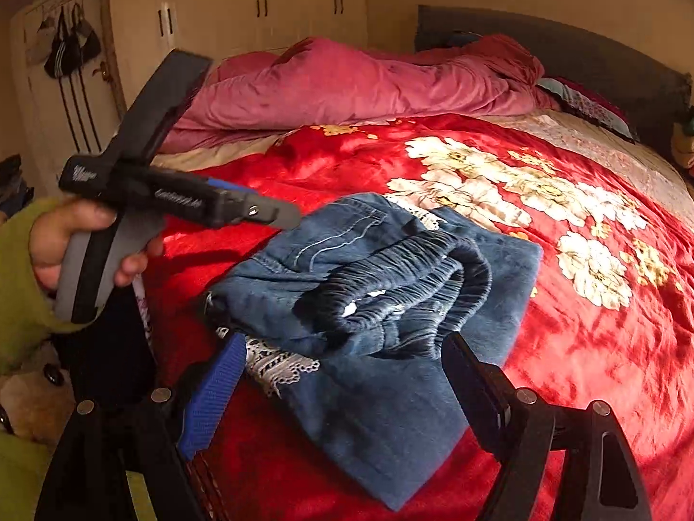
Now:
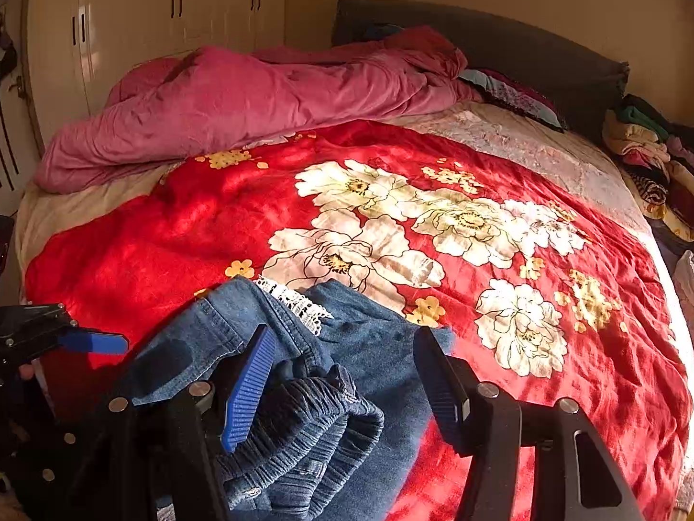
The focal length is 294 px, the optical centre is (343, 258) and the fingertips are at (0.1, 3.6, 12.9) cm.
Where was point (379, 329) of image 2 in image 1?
[484, 234]
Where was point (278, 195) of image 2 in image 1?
[392, 154]
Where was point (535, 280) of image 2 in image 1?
[604, 239]
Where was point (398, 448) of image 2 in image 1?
[502, 322]
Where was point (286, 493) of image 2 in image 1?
[414, 321]
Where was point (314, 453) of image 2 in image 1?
[439, 294]
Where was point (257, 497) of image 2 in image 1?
[387, 325]
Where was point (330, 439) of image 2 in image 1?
[451, 287]
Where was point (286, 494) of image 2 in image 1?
[414, 322]
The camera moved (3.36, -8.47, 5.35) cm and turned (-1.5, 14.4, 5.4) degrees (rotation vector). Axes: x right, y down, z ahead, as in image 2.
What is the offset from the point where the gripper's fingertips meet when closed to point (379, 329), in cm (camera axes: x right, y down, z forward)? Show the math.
Match in image 1: (484, 234)
Lens distortion: small
With the camera's turn undone = (484, 234) rotated by (1.5, -14.4, -5.4) degrees = (399, 220)
Shift in y = 220 - 329 = -109 px
Pixels from centre = 220 - 258 = -38 px
Depth = (focal length * move down - pixels from centre * move ahead) / shift = (294 * (-8.47) - (-38) * 5.35) / (-109) = (-2490.18 - (-203.3)) / (-109) = -2286.88 / (-109) = 21.0 cm
Right of the camera = (x - centre x) * depth / focal length = (379 - 343) * 21.0 / 294 = 2.6 cm
Down from the camera = (y - centre y) * depth / focal length = (329 - 258) * 21.0 / 294 = 5.1 cm
From the fingertips = (right, down, depth) - fingertips = (2.6, 5.1, 21.0) - (0.1, 3.6, 12.9) = (2.5, 1.5, 8.1) cm
Between the fingers? no
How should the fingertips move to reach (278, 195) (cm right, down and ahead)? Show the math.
Match in image 1: (392, 154)
Lens distortion: too large to triangulate
Depth ~ 34.7 cm
Right of the camera ~ -8.0 cm
Down from the camera ~ -7.8 cm
From the fingertips = (right, down, depth) - fingertips = (-8.0, -7.8, 34.7) - (0.1, 3.6, 12.9) = (-8.1, -11.4, 21.8) cm
Between the fingers? no
